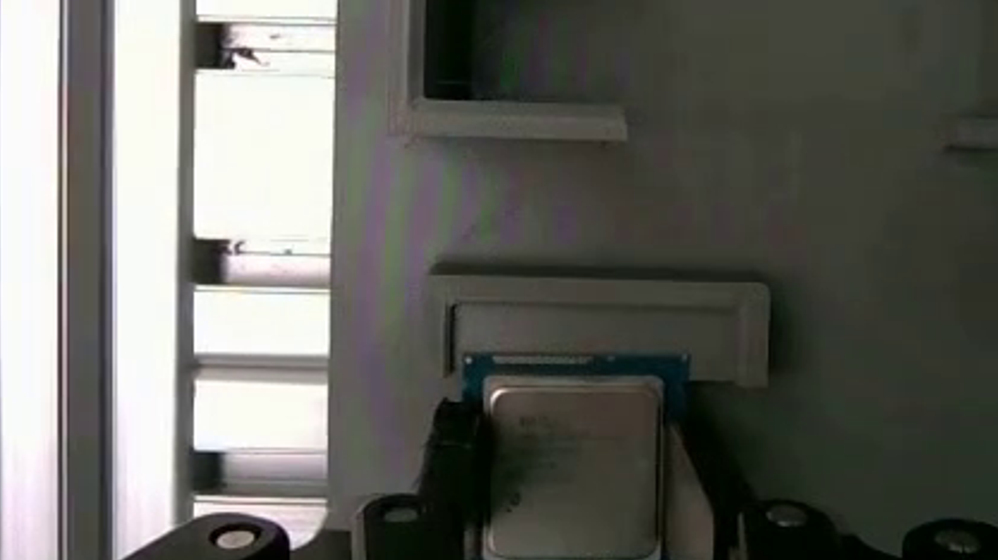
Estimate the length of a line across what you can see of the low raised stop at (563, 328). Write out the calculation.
Actual size ≈ 5.6 cm
Edge pixels: (431, 325), (768, 333)
Apparent size = sqrt((768 - 431)^2 + (333 - 325)^2) = 337 px
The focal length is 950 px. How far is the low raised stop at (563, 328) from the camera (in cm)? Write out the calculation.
Distance = focal length * actual size / apparent size = 950 * 5.6 / 337 = 15.8 cm
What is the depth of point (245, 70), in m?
0.175
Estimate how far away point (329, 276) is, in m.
0.178
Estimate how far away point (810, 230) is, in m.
0.169
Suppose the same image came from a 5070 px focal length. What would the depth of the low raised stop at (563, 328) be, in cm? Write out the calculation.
Distance = focal length * actual size / apparent size = 5070 * 5.6 / 337 = 84.2 cm
